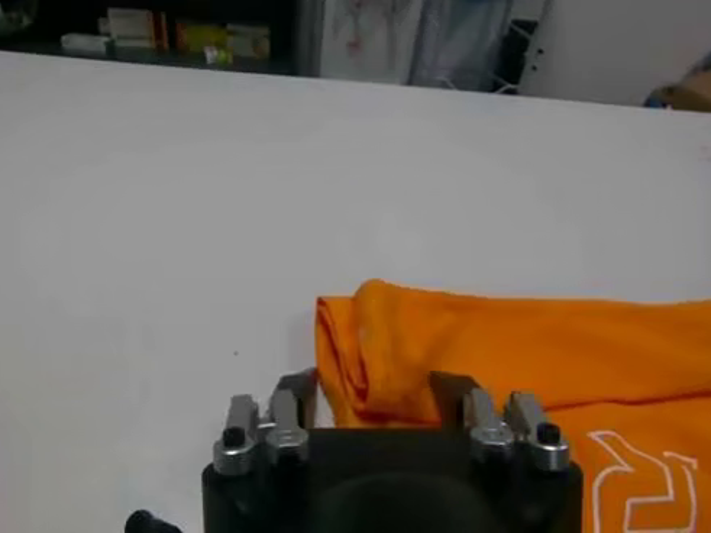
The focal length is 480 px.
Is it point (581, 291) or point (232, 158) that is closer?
point (581, 291)

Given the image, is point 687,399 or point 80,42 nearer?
point 687,399

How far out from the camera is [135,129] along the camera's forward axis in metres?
0.409

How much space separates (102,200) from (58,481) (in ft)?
0.658

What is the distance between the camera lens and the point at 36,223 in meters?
0.296

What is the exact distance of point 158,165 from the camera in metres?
0.367

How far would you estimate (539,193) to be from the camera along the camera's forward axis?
0.414 m

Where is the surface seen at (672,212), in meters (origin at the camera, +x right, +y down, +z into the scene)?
(0.281, -0.048, 0.420)

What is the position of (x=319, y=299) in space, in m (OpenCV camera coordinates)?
(-0.020, 0.018, 0.260)

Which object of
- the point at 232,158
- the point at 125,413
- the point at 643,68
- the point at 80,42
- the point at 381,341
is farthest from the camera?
the point at 643,68

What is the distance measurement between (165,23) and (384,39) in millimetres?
743

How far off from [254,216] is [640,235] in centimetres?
30.4

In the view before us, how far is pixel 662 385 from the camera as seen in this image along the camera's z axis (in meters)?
0.262

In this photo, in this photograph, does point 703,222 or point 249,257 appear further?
point 703,222

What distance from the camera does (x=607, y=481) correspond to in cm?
23.1

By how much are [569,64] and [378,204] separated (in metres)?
2.054

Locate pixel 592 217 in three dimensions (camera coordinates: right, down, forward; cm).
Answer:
(19.6, -4.0, 39.2)

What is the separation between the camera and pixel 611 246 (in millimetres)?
361

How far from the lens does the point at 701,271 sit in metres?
0.350

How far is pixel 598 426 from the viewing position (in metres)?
0.248

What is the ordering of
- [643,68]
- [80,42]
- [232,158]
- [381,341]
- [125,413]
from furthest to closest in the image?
1. [643,68]
2. [80,42]
3. [232,158]
4. [381,341]
5. [125,413]

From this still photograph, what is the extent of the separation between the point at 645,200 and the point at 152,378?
0.427m

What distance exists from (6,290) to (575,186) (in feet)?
1.432
